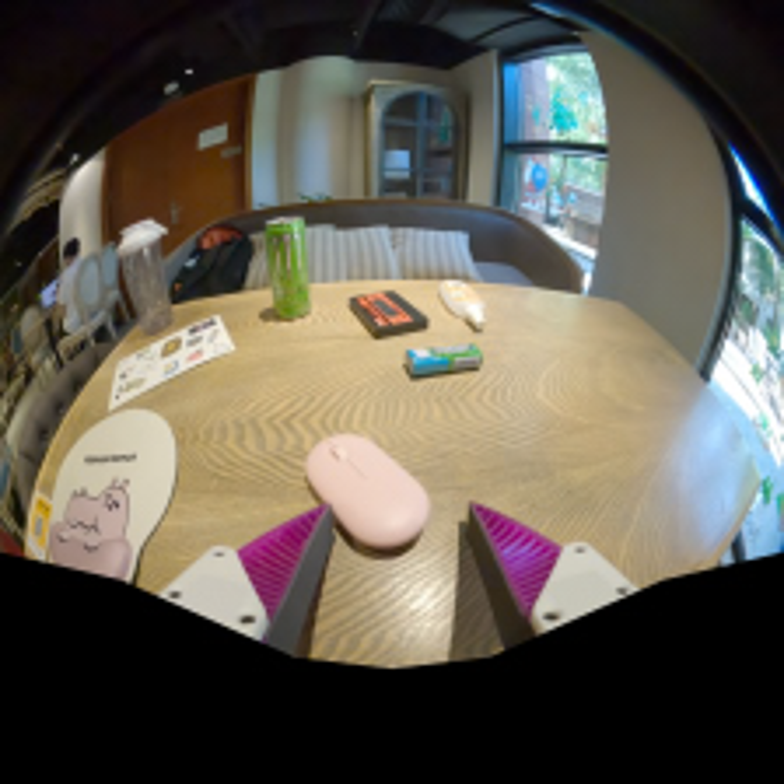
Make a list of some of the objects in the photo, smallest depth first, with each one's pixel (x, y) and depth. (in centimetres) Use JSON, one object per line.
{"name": "pink computer mouse", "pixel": [379, 505], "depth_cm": 18.6}
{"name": "green can", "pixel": [285, 239], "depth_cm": 35.5}
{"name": "sticker sheet", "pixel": [204, 341], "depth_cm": 39.0}
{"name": "black red cassette tape", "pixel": [386, 313], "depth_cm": 41.8}
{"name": "clear plastic bottle", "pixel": [460, 299], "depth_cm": 45.2}
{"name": "black backpack", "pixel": [222, 260], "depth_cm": 110.6}
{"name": "striped cushion", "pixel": [358, 253], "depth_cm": 111.9}
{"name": "striped cushion", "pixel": [421, 253], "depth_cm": 115.1}

